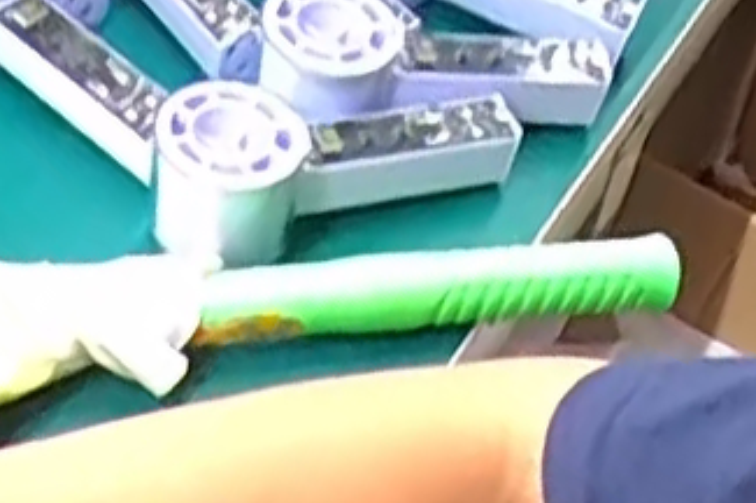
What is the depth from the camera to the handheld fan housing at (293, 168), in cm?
53.8
